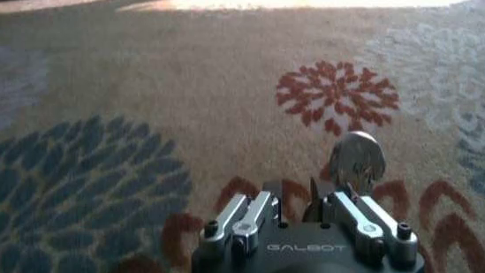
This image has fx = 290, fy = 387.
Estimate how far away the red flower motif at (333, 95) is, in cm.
49.1
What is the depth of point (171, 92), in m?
0.506
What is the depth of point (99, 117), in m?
0.453
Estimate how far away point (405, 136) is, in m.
0.388
